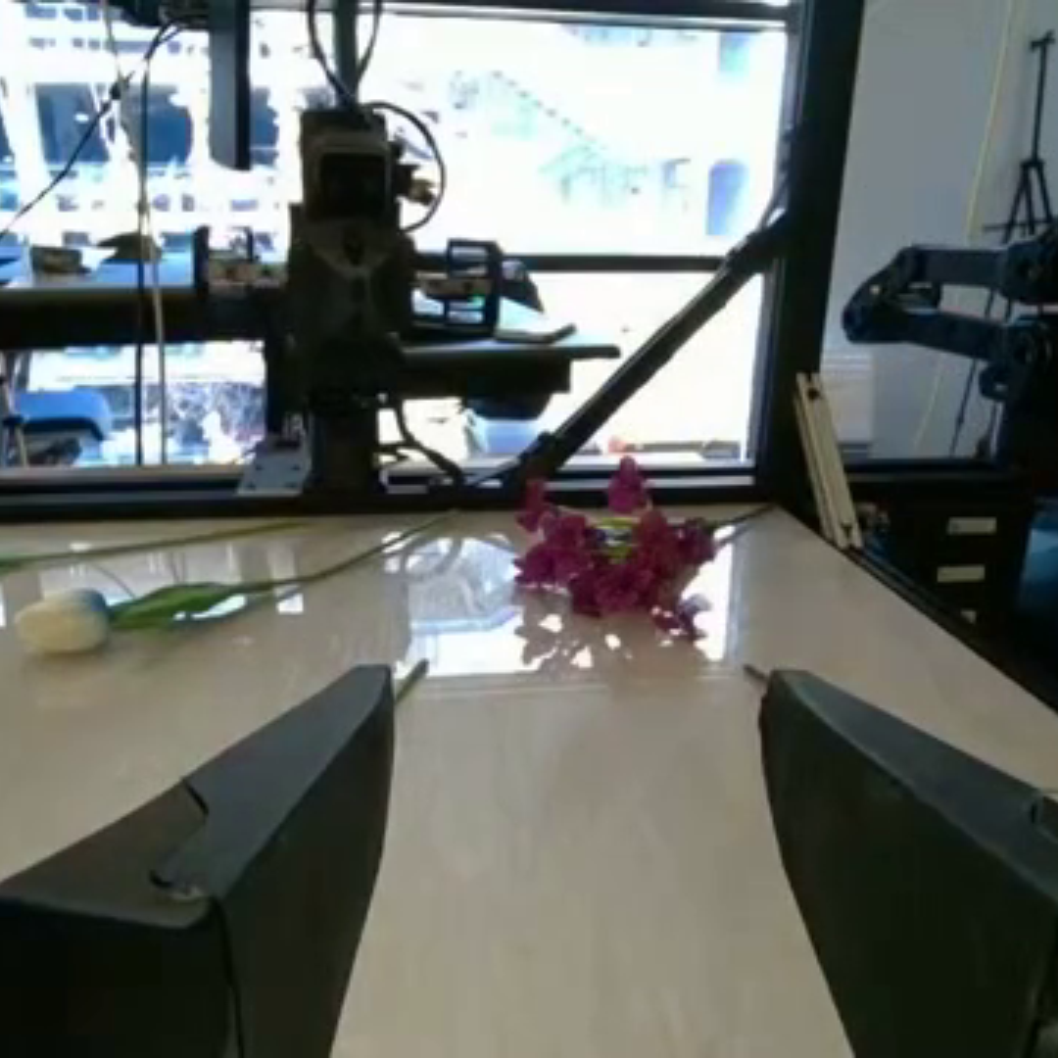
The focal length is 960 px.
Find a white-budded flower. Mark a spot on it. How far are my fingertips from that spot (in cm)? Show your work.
Where the fingertips would meet: pixel (587, 704), depth ≈ 11.0 cm
White-budded flower: pixel (63, 627), depth ≈ 52.5 cm
Forward = object depth − fingertip depth = 52.5 − 11.0 = 41.5 cm
Right of the fingertips ≈ -25.2 cm
Down from the fingertips ≈ 3.0 cm
Straight-line distance = √(forward² + right² + down²) = √(41.5² + (-25.2)² + 3.0²) = 48.6 cm
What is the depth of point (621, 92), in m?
2.994
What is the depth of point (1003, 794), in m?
0.073
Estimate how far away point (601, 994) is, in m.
0.314
